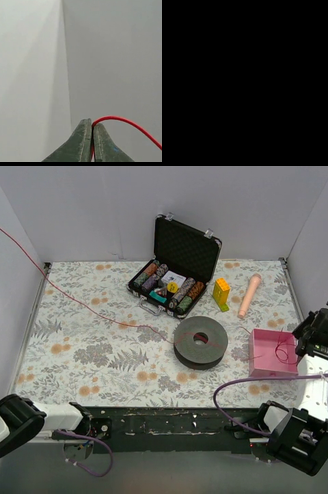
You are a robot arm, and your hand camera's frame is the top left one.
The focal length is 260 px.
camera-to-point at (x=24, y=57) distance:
22.6 inches
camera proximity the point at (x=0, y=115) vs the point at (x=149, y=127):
the point at (x=0, y=115)
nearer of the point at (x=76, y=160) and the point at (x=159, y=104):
the point at (x=76, y=160)
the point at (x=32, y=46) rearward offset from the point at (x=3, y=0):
3.7 inches
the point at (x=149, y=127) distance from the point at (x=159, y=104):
3.0 inches
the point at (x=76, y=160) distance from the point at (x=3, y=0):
19.0 inches
